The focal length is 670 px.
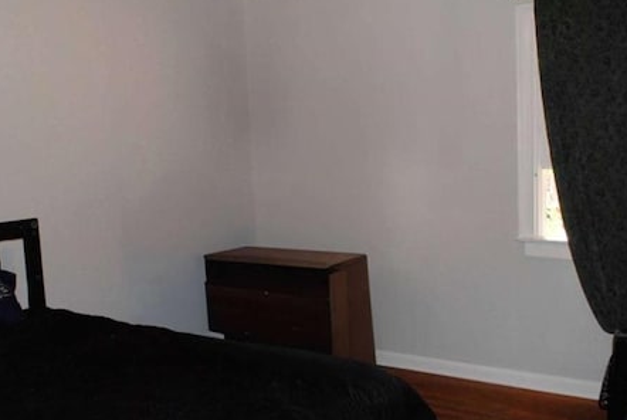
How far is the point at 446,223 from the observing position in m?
3.65

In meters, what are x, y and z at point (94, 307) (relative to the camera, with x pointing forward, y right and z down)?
(3.41, -1.12, 0.50)

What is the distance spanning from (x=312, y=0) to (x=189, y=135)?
107 cm

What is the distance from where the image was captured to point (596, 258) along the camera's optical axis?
10.1 ft

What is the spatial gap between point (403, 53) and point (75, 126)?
5.76 ft

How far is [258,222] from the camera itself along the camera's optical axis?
4.38 meters

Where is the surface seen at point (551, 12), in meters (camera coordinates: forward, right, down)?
(3.11, 1.10, -0.92)

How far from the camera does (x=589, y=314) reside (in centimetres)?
328

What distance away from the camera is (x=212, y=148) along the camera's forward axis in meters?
4.07

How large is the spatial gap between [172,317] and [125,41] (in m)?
1.54

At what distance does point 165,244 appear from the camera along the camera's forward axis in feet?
12.4

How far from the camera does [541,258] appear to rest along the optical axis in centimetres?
338

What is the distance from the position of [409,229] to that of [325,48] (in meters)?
1.16

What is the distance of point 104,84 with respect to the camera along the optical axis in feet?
11.3

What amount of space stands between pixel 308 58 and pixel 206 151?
2.70 feet

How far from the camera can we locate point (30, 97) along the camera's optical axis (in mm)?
3146

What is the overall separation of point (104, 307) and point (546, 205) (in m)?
2.33

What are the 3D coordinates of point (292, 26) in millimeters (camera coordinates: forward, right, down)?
(4060, -123, -1105)

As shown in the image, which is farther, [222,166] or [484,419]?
[222,166]

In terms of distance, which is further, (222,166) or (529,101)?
(222,166)

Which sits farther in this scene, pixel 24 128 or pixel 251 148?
pixel 251 148
